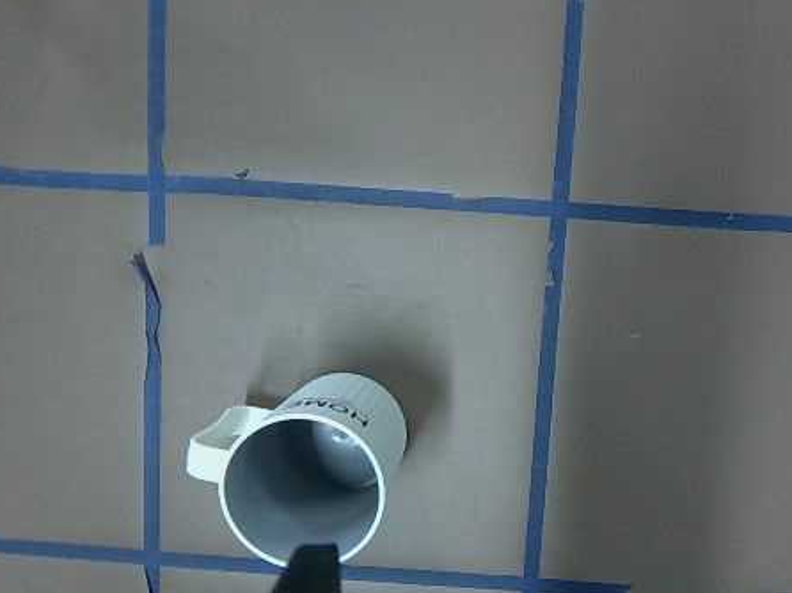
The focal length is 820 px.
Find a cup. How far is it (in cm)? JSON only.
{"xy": [300, 471], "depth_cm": 49.8}
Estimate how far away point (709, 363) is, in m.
0.502
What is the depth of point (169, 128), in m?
0.488
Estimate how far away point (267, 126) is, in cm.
48.7
